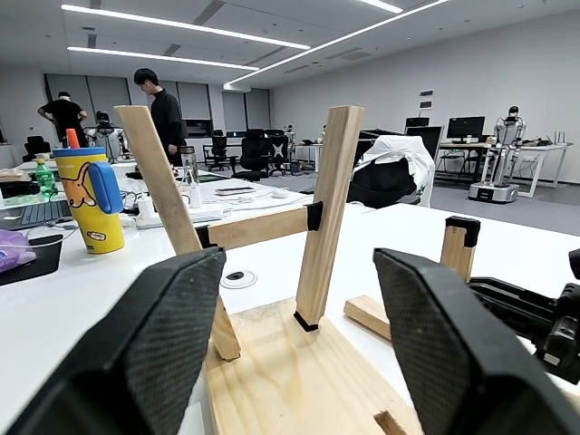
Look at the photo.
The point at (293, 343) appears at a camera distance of 10.5 in.
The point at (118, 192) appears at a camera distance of 20.8 in.
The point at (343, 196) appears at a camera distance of 10.5 in.
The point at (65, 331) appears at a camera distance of 13.1 in.
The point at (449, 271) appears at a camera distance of 2.8 in.
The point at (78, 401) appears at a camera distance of 1.8 in.
